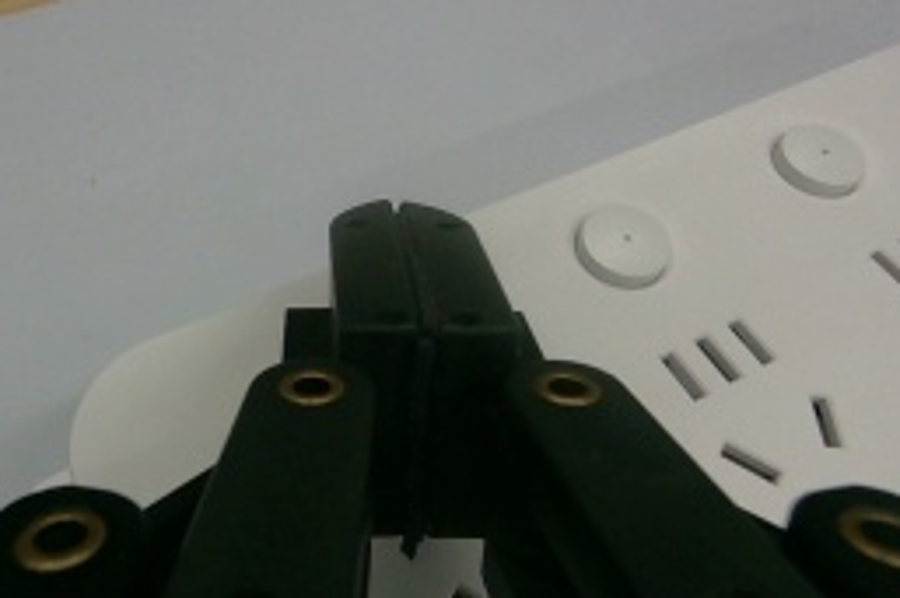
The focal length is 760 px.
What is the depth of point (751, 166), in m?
0.133
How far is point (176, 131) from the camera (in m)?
0.180
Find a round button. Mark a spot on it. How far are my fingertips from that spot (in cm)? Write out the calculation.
Where the fingertips would meet: at (411, 321), depth ≈ 11.2 cm
Round button: at (625, 246), depth ≈ 12.2 cm
Forward = object depth - fingertip depth = 12.2 - 11.2 = 1.0 cm
Right of the fingertips ≈ 3.5 cm
Down from the fingertips ≈ -1.2 cm
Distance = √(forward² + right² + down²) = √(1.0² + 3.5² + (-1.2)²) = 3.8 cm
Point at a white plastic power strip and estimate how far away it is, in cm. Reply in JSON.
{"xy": [810, 267], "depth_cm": 12.1}
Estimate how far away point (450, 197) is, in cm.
16.8
